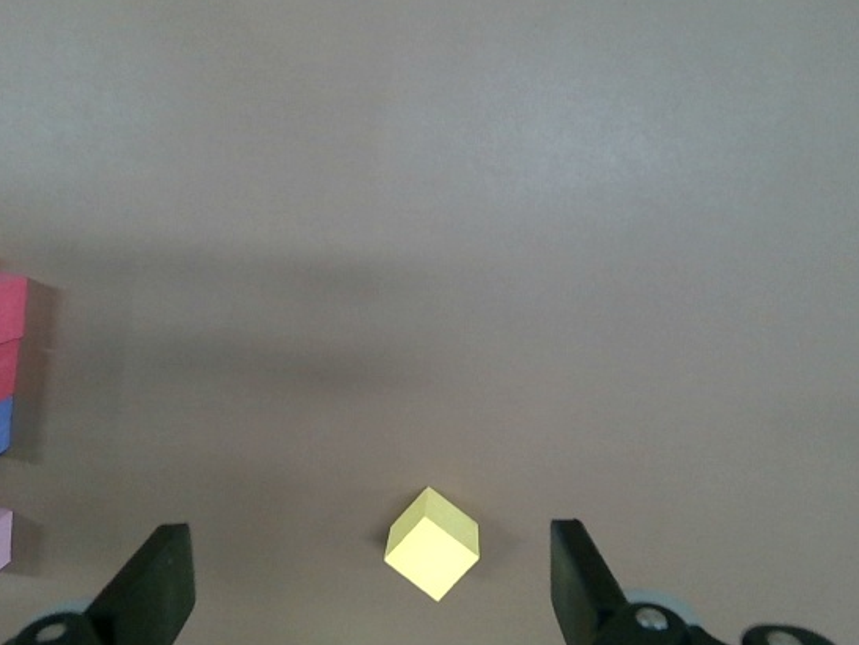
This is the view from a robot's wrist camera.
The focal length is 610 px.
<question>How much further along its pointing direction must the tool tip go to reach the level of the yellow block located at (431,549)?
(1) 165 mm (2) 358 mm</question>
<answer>(2)</answer>
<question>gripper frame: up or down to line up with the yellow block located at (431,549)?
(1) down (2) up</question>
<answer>(1)</answer>
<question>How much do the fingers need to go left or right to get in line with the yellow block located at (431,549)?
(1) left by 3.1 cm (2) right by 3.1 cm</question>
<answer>(2)</answer>
